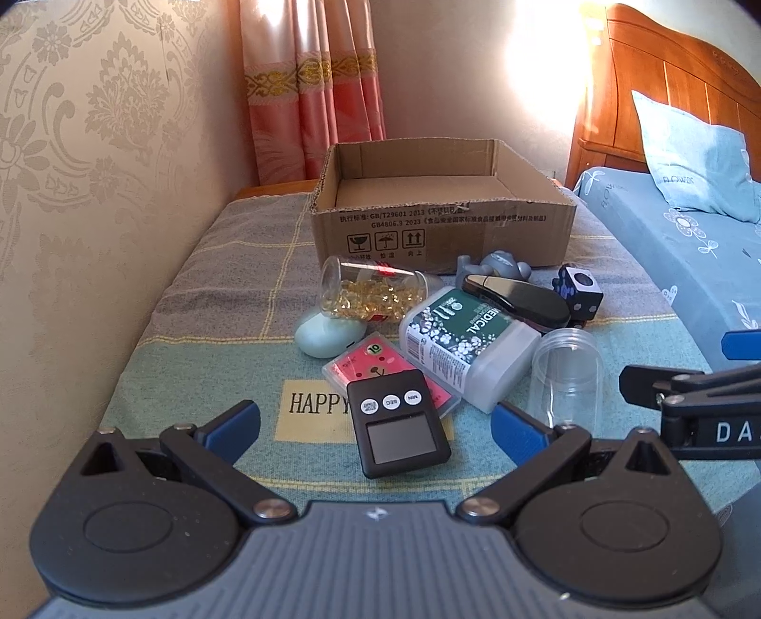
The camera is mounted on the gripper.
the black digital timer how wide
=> about 5.1 centimeters
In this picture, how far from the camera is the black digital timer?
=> about 21.0 centimeters
